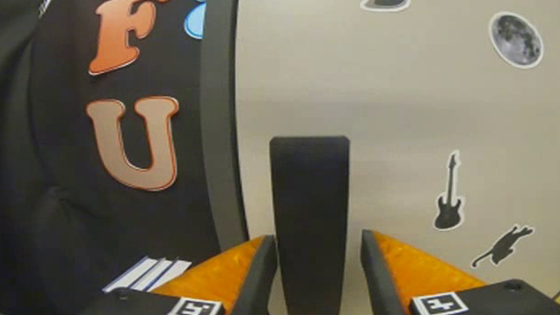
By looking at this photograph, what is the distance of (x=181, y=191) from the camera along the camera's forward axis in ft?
2.52

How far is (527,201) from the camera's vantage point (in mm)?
159

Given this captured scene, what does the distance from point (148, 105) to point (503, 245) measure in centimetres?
79.2

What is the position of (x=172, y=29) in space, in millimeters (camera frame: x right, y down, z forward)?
(-298, -380, 694)

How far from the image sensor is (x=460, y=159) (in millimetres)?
152

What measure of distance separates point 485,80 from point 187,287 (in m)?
0.20

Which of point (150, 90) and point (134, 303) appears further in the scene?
point (150, 90)

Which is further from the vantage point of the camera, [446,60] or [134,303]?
[446,60]

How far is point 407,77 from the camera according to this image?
0.466ft

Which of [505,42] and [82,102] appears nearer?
[505,42]

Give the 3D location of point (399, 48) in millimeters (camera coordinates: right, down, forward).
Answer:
(62, -65, 138)

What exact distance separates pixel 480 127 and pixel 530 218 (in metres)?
0.10

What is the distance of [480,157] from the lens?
0.15 metres

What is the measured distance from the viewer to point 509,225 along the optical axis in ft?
0.53

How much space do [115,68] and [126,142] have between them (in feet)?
0.81

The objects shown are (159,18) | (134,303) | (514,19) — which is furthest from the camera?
(159,18)

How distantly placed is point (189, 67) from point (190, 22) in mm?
142

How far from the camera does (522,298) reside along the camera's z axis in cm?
5.7

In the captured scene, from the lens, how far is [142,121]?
2.434 feet

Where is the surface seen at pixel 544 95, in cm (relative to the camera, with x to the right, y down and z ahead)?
(18.4, -4.6, 14.4)

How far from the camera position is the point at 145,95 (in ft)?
2.39

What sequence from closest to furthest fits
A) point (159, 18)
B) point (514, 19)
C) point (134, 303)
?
point (134, 303) → point (514, 19) → point (159, 18)

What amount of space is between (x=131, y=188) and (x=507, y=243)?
33.93 inches
